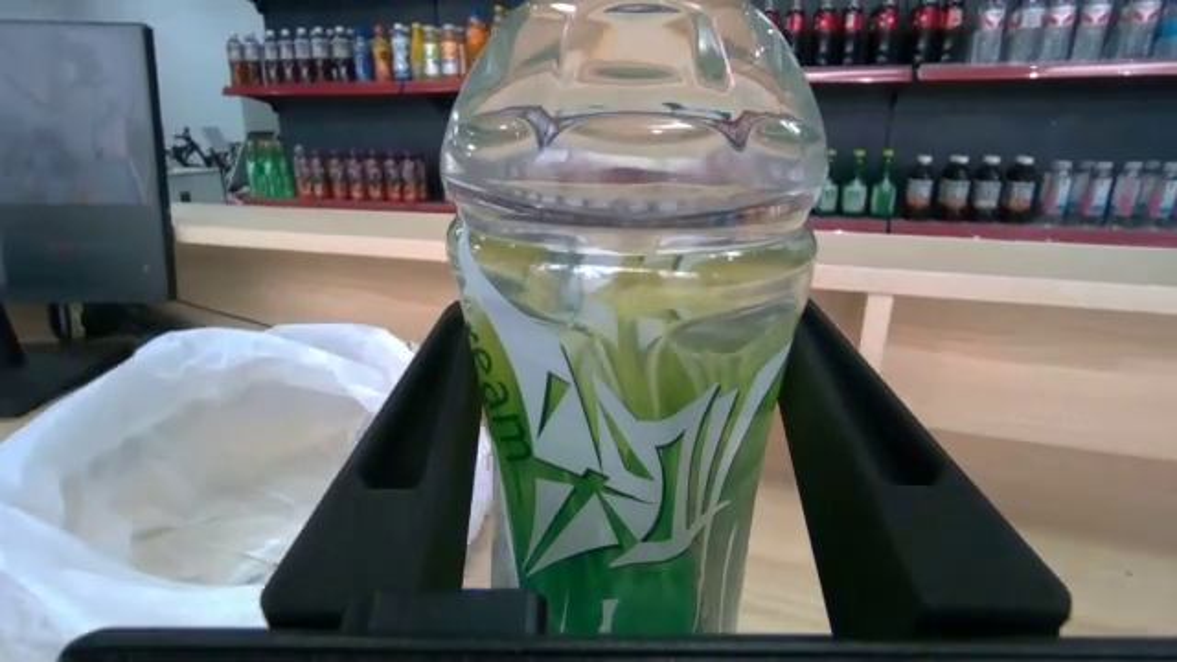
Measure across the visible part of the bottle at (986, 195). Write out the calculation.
Real span ≈ 19.7 cm
Endpoints: (986, 155), (986, 221)
Span in the image = 221 - 155 = 66 px
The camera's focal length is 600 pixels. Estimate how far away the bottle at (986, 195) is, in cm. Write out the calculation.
Depth = focal length · real span / span in the image = 600 · 19.7 / 66 = 179.1 cm
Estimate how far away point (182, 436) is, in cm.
47.0
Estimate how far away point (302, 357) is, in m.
0.50
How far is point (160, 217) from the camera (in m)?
0.63
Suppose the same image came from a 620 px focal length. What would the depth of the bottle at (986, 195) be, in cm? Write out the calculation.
Depth = focal length · real span / span in the image = 620 · 19.7 / 66 = 185.1 cm
